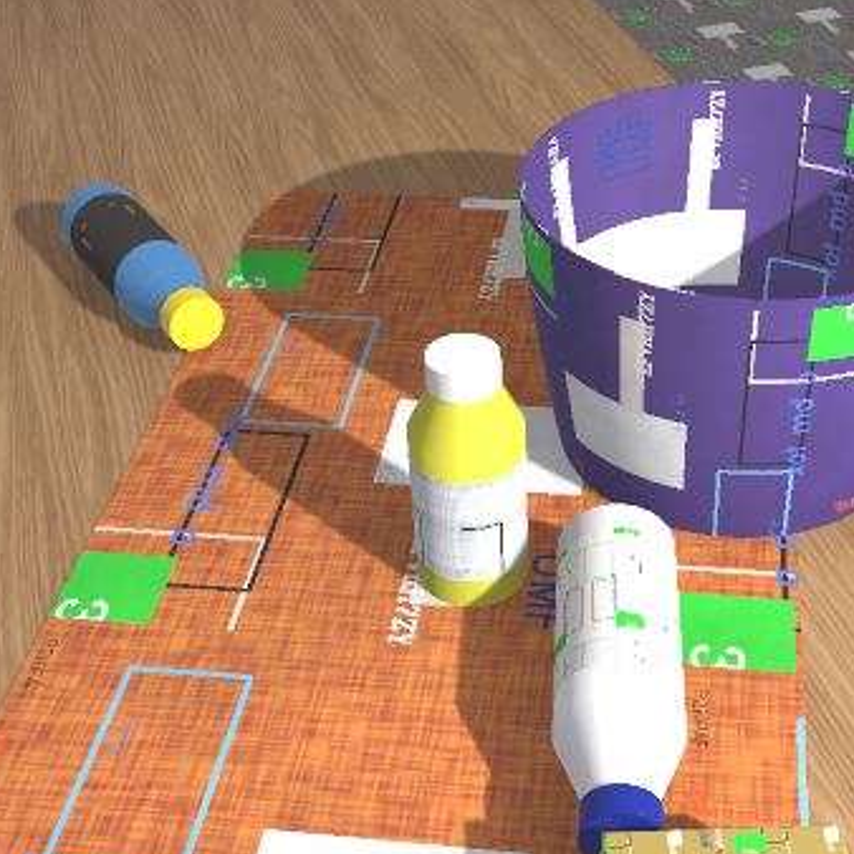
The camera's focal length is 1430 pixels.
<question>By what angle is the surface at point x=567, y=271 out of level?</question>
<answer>87°</answer>
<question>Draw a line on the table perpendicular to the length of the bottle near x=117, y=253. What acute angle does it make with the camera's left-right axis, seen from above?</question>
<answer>29°</answer>
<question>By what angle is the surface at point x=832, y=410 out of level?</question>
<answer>83°</answer>
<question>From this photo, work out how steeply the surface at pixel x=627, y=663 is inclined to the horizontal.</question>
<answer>6°</answer>
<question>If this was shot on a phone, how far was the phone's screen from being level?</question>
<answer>54°</answer>
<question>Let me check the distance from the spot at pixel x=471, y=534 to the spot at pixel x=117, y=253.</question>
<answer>307 mm</answer>
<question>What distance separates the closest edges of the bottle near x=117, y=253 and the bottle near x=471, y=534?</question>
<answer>198 mm</answer>
